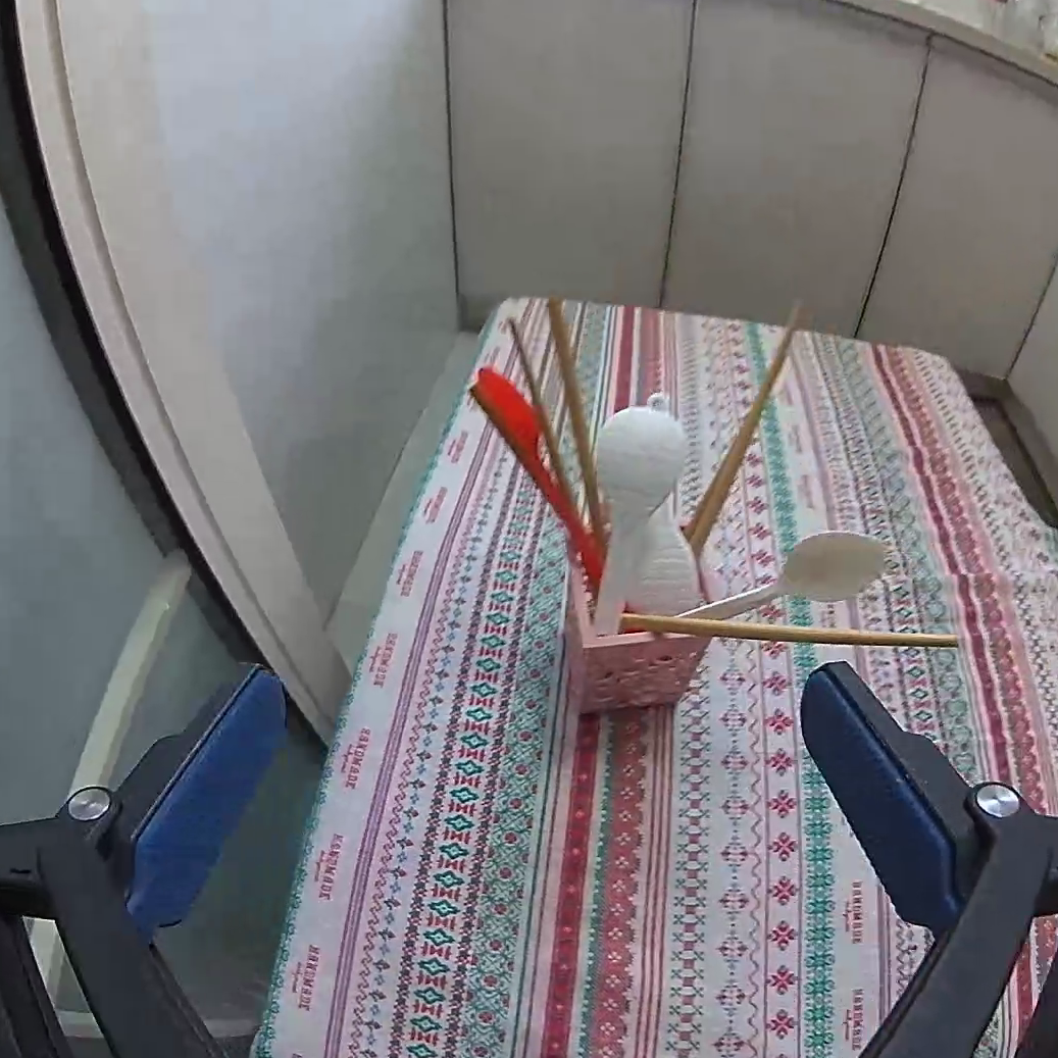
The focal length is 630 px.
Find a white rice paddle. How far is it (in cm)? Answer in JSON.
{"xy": [642, 443], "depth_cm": 31.6}
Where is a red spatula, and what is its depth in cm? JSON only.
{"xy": [494, 393], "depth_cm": 30.8}
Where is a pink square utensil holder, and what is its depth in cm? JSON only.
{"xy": [642, 668], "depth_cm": 34.2}
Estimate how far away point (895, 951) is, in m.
0.258
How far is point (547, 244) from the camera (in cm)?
110.5
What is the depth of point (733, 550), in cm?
48.1
